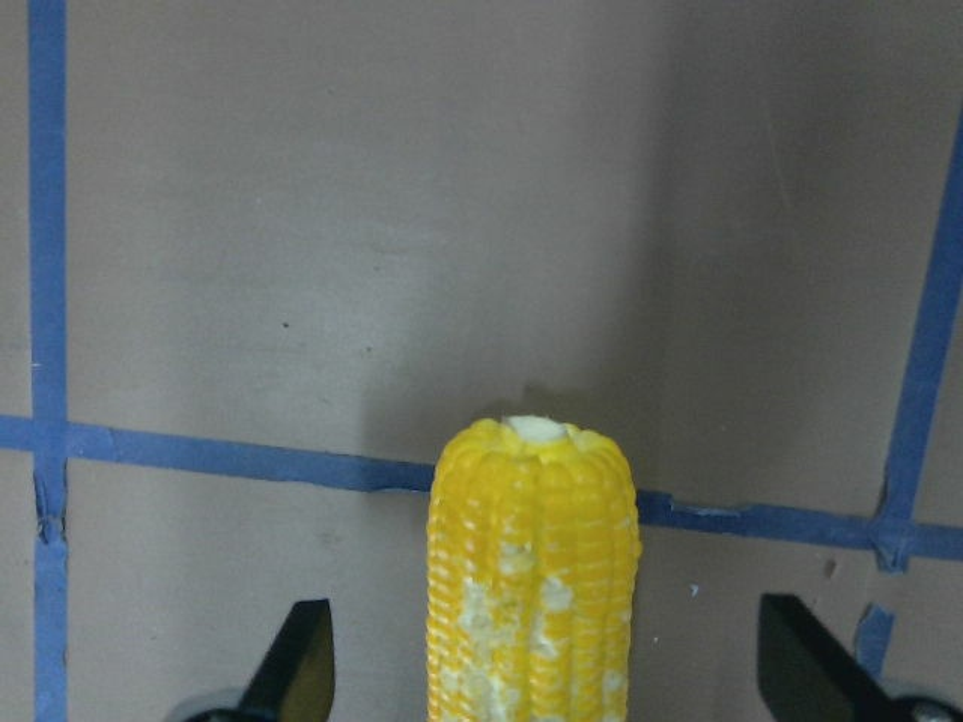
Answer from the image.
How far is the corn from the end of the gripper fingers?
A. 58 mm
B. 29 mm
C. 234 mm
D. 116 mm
B

